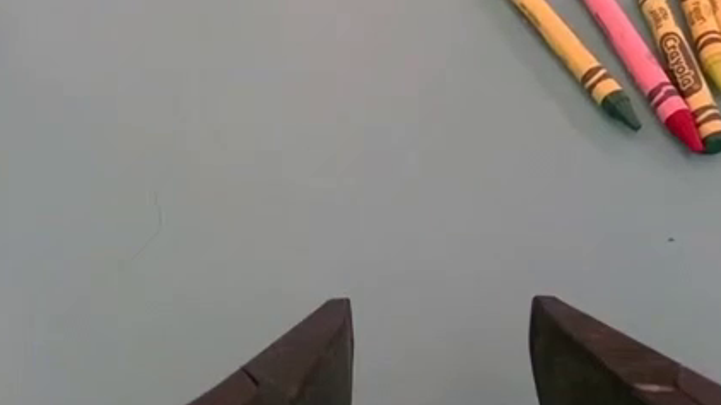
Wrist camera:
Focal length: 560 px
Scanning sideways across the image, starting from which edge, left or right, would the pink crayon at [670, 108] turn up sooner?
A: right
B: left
A
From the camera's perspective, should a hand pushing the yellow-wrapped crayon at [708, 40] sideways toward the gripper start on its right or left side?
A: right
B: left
A
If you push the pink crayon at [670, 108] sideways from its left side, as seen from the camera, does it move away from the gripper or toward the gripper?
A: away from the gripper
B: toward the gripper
A
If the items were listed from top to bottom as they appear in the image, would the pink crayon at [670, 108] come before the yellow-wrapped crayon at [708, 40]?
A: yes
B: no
B
